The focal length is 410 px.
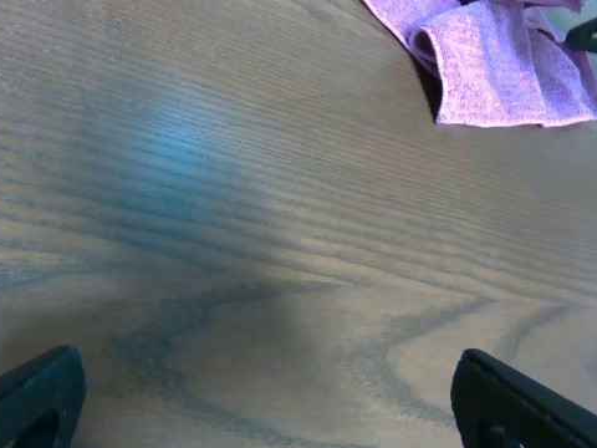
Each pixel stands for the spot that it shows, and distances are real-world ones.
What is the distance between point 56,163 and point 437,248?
21.0 centimetres

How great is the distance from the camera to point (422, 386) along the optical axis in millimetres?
213

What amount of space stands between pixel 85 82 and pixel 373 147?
16.5cm

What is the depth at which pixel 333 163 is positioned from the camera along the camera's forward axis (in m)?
0.234

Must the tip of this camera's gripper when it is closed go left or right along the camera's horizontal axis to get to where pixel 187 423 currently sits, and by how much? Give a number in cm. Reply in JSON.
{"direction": "left", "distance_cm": 3.4}

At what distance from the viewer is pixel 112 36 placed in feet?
0.623

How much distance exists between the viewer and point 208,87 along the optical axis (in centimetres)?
20.8

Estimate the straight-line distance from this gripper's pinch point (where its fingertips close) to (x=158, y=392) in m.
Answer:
0.076

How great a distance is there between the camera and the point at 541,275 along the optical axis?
0.976 ft

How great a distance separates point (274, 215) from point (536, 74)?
1.040 ft

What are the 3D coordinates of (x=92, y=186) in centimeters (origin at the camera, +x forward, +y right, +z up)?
(16.2, -8.6, 1.6)

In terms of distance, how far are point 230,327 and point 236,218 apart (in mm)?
51

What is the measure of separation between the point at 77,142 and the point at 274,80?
0.380 ft

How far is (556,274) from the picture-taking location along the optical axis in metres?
0.307

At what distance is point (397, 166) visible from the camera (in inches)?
10.26

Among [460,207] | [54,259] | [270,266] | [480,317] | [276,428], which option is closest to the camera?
[54,259]

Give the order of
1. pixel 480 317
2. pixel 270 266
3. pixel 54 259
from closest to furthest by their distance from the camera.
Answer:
pixel 54 259 → pixel 270 266 → pixel 480 317

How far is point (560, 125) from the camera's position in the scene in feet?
1.268

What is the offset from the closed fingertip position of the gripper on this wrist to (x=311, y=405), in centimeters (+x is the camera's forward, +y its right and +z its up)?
(8.4, 1.5, -4.6)

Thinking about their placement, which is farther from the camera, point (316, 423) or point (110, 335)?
point (316, 423)

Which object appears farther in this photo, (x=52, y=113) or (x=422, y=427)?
(x=422, y=427)

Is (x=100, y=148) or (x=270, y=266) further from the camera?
(x=270, y=266)

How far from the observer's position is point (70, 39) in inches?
7.01

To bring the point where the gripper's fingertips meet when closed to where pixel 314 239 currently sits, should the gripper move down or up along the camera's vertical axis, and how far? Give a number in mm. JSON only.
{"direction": "up", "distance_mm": 26}

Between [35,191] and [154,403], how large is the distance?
95 mm

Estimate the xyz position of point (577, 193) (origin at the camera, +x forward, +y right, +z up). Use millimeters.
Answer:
(364, 238, 26)

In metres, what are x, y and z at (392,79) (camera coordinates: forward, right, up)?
(0.290, 0.065, 0.102)
